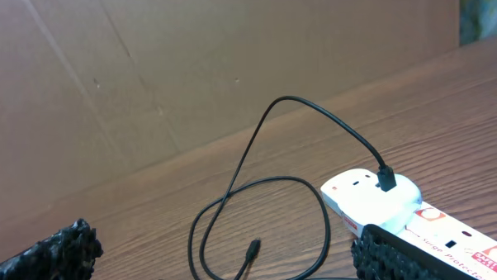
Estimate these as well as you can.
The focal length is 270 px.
- The white power strip near column 366, row 206 is on the left or the right of the end effector?
- right
- Does the TCP fall short of the white power strip near column 366, row 206 after 57 millimetres along its heading? (yes/no)
- yes
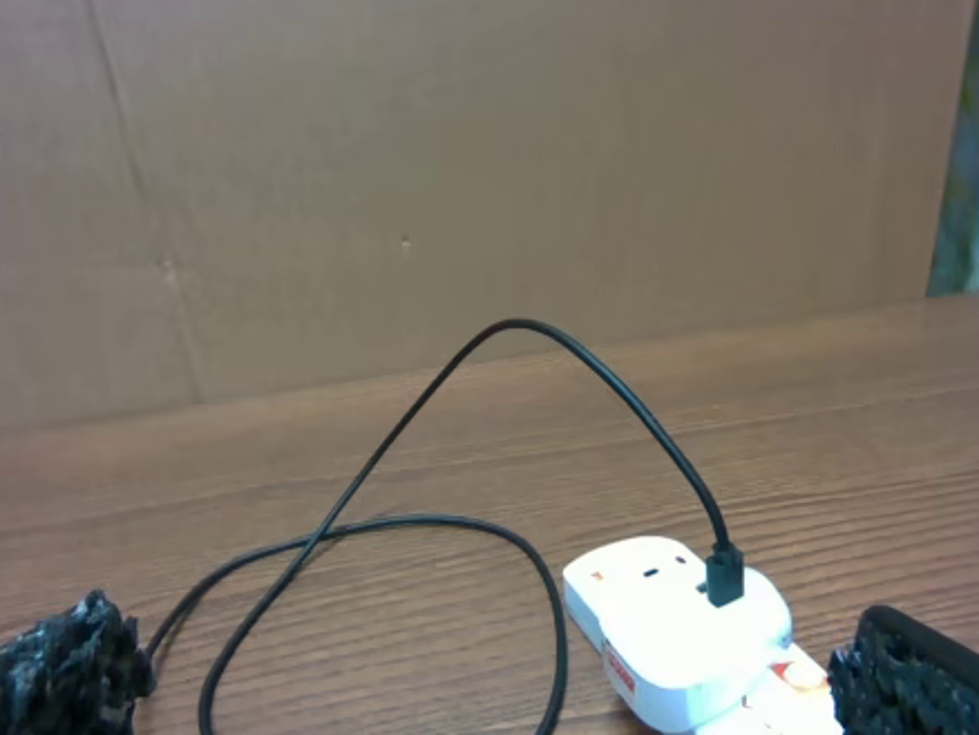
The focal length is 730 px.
- The white power strip near column 714, row 678 is on the left or the right of the end effector?
- right
- Does the TCP fall short of the white power strip near column 714, row 678 after 50 millimetres along its heading? (yes/no)
- yes
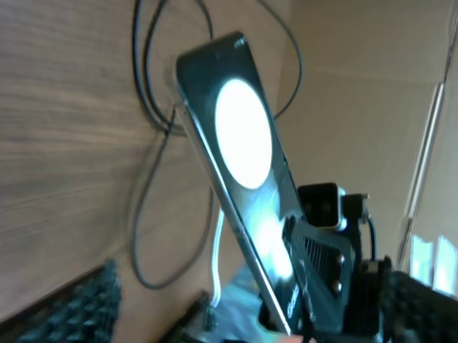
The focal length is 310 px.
- The phone near column 227, row 117 is on the left or the right of the end effector?
- left
- Does the TCP fall short of the phone near column 227, row 117 after 200 millimetres along its heading? (yes/no)
- no
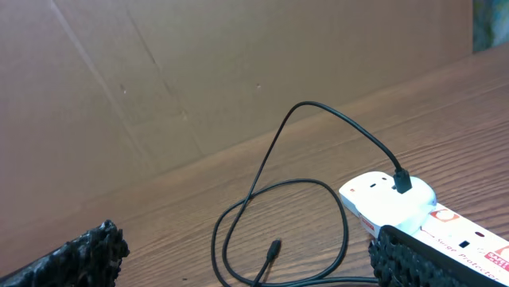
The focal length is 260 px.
- The white power strip near column 472, row 245 is on the left or the right of the end effector?
- right
- Does the TCP fall short of the white power strip near column 472, row 245 after 50 millimetres along its heading? (yes/no)
- yes
